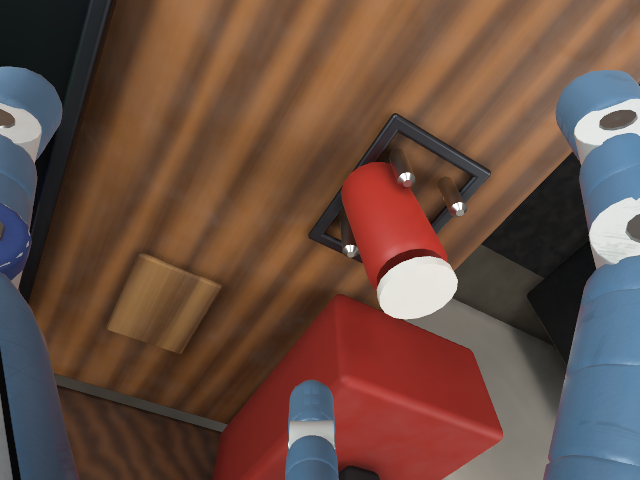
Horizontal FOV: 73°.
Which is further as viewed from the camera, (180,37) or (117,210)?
(117,210)

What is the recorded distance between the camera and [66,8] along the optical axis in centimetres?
33.3

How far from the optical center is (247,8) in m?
0.346

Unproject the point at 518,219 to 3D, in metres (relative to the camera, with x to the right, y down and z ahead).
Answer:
(0.661, -0.068, 1.452)

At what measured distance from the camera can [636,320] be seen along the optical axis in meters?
0.058

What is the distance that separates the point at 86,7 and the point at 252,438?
499 mm

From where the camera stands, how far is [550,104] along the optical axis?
15.55 inches

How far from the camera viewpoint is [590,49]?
0.368 m

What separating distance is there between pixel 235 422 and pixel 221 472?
0.220 ft

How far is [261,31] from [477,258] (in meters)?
1.364

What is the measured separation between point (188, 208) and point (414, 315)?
0.254 m

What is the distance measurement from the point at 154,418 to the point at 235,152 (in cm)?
45.6

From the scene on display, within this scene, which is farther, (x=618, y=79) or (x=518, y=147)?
(x=518, y=147)

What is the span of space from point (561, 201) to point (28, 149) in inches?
61.92

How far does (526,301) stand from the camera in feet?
5.521

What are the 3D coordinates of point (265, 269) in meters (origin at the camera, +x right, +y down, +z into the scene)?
(-0.063, 0.034, 0.504)

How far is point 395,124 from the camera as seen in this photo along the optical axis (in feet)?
1.297

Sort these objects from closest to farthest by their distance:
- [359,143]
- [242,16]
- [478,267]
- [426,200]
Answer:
[242,16]
[359,143]
[426,200]
[478,267]

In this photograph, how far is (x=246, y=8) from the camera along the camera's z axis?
346 millimetres

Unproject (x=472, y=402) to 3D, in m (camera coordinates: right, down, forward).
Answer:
(0.175, 0.186, 0.499)

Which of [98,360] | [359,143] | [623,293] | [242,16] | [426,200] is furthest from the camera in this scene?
[98,360]

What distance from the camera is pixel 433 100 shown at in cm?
39.1

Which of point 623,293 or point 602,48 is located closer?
point 623,293
